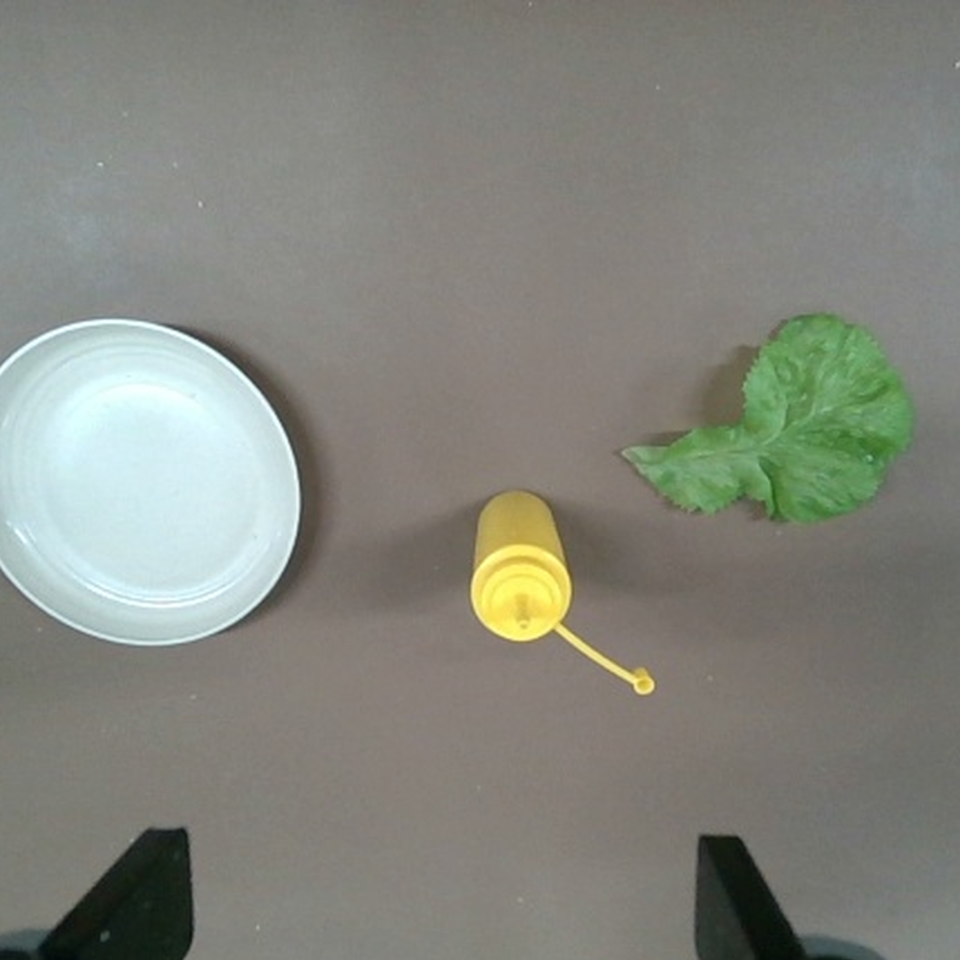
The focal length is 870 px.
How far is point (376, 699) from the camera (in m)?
0.576
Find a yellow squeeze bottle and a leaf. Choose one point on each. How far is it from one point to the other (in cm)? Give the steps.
Yellow squeeze bottle: at (519, 568), depth ≈ 40.0 cm
Leaf: at (827, 423), depth ≈ 51.5 cm
Gap in the image plane ≈ 20.3 cm
Depth gap = 51.5 - 40.0 = 11.5 cm
Distance = √(gap in the image plane² + depth gap²) = √(20.3² + 11.5²) = 23.3 cm
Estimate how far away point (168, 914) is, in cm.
14.2
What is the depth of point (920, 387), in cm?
52.1
